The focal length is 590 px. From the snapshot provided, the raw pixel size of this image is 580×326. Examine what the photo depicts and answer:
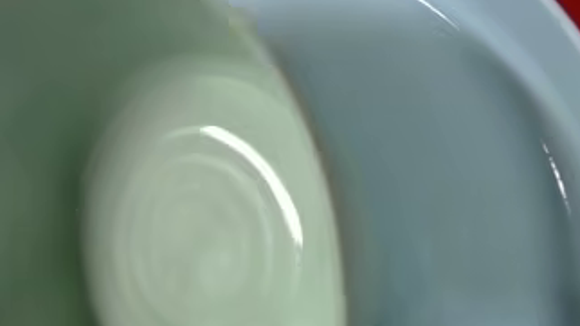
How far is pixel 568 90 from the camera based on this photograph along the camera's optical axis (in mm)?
98

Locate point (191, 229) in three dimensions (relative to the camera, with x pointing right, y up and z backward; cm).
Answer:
(-2.3, -1.6, -14.2)

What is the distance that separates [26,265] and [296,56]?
8.5 cm

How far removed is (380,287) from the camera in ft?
0.407

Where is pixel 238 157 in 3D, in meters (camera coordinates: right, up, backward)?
(-0.012, 0.001, -0.136)

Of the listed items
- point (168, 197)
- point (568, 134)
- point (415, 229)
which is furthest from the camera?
point (168, 197)

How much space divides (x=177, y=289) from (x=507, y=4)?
0.319ft

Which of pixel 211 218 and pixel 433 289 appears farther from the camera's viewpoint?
pixel 211 218

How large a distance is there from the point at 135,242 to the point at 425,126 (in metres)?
0.077

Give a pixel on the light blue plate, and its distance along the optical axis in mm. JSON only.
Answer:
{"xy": [496, 141], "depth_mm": 112}

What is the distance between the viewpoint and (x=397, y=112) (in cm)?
12.3

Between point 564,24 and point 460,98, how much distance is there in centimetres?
2.6

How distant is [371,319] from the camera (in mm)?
125

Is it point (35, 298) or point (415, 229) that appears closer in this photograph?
point (415, 229)

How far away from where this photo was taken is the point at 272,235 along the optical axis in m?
0.132

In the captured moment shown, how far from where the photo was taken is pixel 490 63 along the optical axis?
0.364 feet

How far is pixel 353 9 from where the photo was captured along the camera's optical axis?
0.417ft

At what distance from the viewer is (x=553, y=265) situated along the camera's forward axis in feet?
0.347

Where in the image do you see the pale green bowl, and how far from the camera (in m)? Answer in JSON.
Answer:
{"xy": [101, 197], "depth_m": 0.152}
